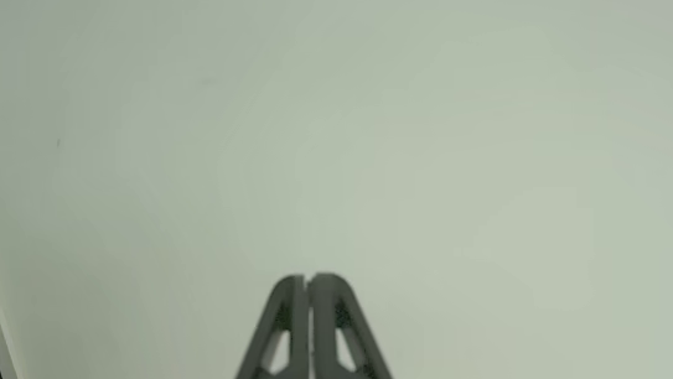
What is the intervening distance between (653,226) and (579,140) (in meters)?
0.153

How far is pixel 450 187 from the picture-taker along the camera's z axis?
718 millimetres

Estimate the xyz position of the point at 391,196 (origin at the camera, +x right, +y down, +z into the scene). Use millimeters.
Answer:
(64, 9, 721)

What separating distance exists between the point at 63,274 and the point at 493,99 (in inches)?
22.33

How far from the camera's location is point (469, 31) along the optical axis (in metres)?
0.645

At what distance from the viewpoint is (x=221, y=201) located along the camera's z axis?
71.8 cm

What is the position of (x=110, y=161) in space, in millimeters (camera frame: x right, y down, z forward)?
(-262, -33, 693)

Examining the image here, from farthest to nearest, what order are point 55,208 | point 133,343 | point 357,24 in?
point 133,343 > point 55,208 > point 357,24

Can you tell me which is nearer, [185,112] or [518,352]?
[185,112]

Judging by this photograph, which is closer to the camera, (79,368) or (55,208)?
(55,208)

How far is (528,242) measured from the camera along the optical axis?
750mm

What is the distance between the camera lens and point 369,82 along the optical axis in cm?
66.5

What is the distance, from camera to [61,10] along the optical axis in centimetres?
62.4

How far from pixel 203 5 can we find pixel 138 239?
0.968 feet

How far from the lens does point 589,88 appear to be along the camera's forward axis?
0.671 metres

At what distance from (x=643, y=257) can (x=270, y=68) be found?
0.507 metres

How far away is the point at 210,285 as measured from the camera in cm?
76.8

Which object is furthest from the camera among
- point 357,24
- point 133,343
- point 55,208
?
point 133,343

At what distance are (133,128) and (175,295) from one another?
22.9 cm

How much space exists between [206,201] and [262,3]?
23.6cm

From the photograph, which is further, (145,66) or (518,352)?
(518,352)

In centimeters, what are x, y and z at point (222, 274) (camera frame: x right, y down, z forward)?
(-14.5, 10.9, 76.0)

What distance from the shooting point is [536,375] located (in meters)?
0.838
